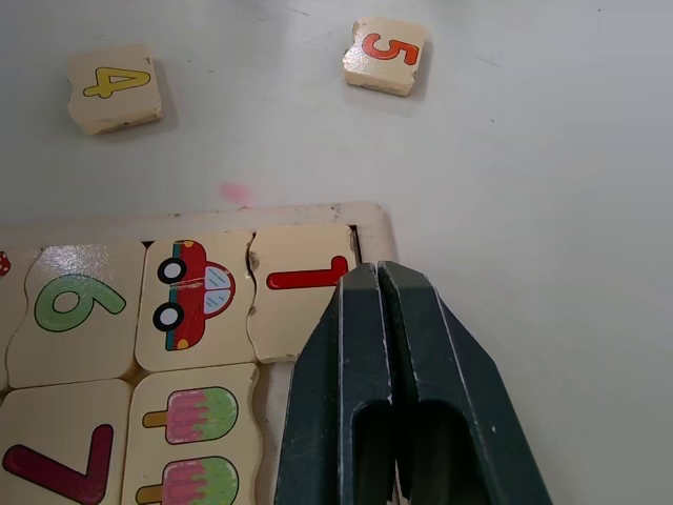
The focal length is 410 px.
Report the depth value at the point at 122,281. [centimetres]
10.5 centimetres
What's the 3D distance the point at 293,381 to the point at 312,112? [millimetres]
104 millimetres
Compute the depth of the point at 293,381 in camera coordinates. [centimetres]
6.5 centimetres
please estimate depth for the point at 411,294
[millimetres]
83 millimetres
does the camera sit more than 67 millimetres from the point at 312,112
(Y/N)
Y
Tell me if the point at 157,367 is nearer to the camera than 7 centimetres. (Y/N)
N
